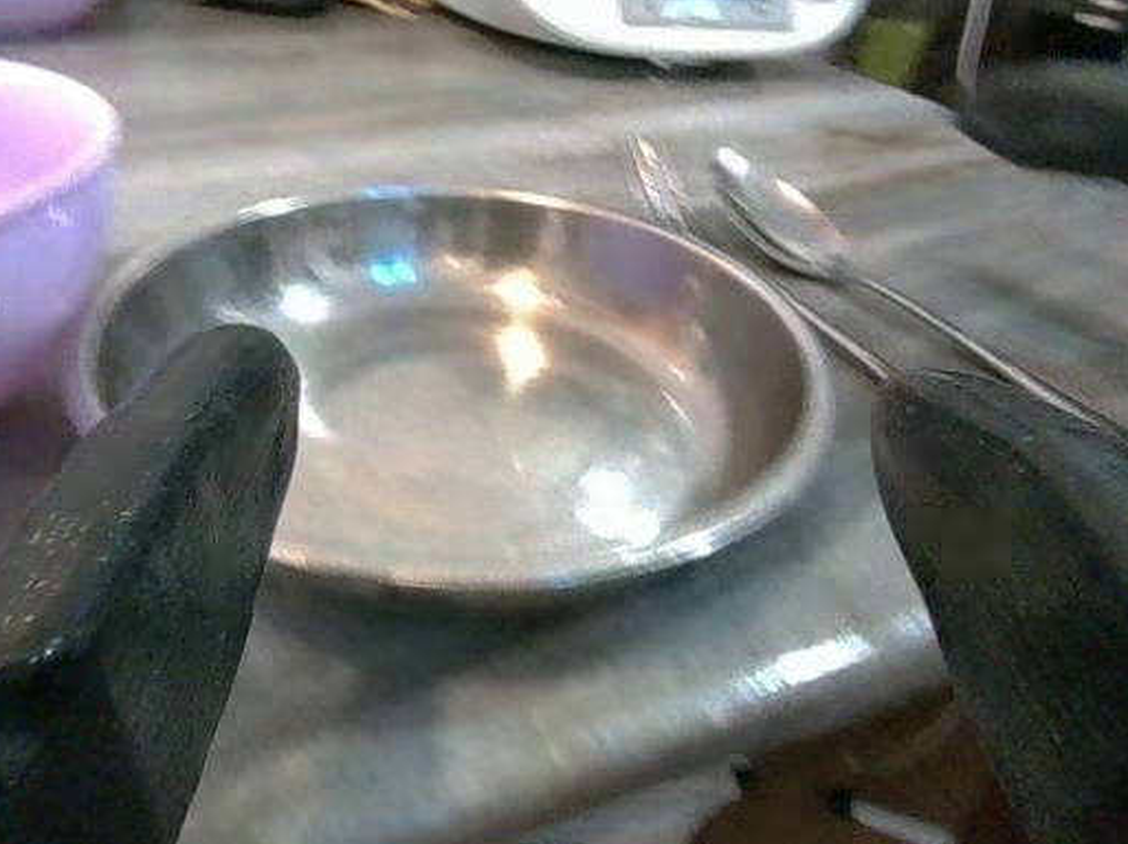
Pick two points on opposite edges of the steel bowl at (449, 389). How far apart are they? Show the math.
Actual size ≈ 14.9 cm
Endpoints: (81, 337), (826, 443)
Apparent size = √((826 − 81)² + (443 − 337)²) = 753 px
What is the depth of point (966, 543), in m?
0.08
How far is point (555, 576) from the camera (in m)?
0.14
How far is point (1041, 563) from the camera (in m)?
0.07
